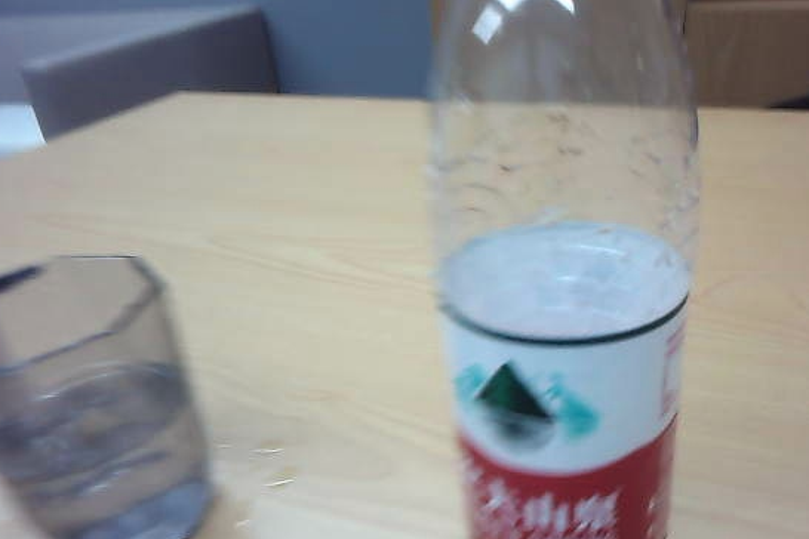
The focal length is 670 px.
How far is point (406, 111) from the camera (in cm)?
84.6
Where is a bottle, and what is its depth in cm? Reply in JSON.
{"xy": [593, 277], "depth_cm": 13.8}
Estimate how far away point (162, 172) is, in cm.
70.4
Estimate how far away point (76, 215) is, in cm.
61.1
